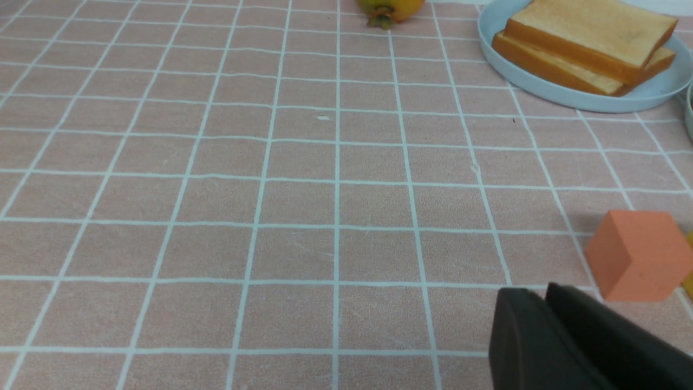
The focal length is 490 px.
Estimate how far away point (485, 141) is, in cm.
35.0
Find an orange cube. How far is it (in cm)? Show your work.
Position in the image: (636, 254)
Edge pixels: (638, 210), (638, 301)
Span in the image = 301 - 210 = 91 px
Real span ≈ 4.8 cm
Depth = focal length * real span / span in the image = 490 * 4.8 / 91 = 25.8 cm
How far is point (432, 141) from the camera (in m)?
0.345
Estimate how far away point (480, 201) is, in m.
0.307
